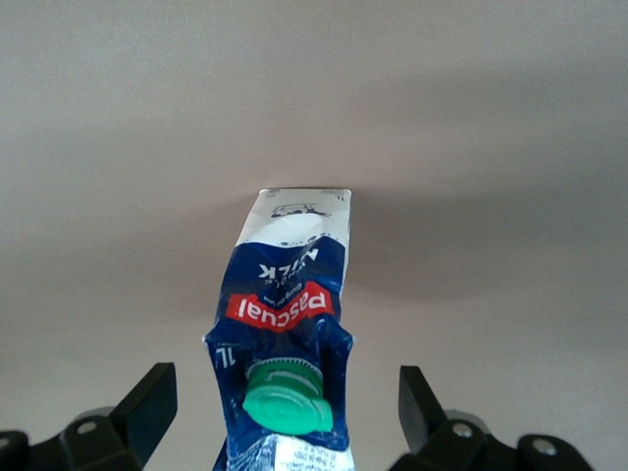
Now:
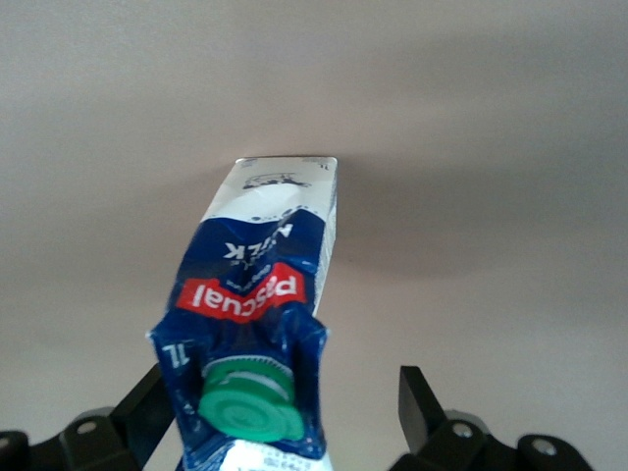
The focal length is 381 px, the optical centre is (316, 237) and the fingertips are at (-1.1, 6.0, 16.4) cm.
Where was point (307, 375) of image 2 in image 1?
[335, 376]
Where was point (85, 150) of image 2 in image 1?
[122, 179]
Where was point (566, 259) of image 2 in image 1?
[564, 285]
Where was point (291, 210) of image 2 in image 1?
[316, 237]
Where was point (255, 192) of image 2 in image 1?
[283, 221]
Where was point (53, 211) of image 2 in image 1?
[90, 234]
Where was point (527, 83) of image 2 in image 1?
[523, 117]
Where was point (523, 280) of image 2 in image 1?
[523, 303]
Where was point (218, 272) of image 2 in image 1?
[255, 289]
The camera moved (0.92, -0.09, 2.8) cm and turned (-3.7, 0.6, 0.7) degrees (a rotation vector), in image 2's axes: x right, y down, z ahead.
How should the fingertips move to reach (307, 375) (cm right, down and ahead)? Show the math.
Same point in image 1: (335, 376)
Lens distortion: small
Corrected for the turn = (335, 376) rotated by (3.7, -0.6, -0.7) degrees = (332, 348)
Disparity in y = 348 − 375 = -27 px
Pixels from centre = 348 − 237 = 111 px
Depth = (focal length × move down − pixels from centre × move ahead) ÷ disparity = (381 × (-0.09) − 111 × 2.8) ÷ (-27) = (-34.29 − 310.8) ÷ (-27) = -345.09 ÷ (-27) = 12.8 cm
Right of the camera = (x − centre x) × depth ÷ focal length = (307 − 316) × 12.8 ÷ 381 = -0.3 cm
Down from the camera = (y − centre y) × depth ÷ focal length = (375 − 237) × 12.8 ÷ 381 = 4.6 cm
From the fingertips = (right, down, depth) − fingertips = (-0.3, 4.6, 12.8) − (-1.1, 6.0, 16.4) = (0.8, -1.4, -3.6) cm
Between the fingers? maybe
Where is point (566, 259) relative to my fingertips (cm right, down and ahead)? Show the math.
Same point in image 1: (564, 285)
Lens distortion: small
Corrected for the turn = (564, 285) rotated by (3.7, -0.6, -0.7) degrees = (557, 257)
Disparity in x = 557 − 566 = -9 px, too small to triangulate
Depth ≈ 31.1 cm
Right of the camera ≈ 20.7 cm
Down from the camera ≈ 1.9 cm
From the fingertips = (right, down, depth) − fingertips = (20.7, 1.9, 31.1) − (-1.1, 6.0, 16.4) = (21.8, -4.1, 14.7) cm
Between the fingers? no
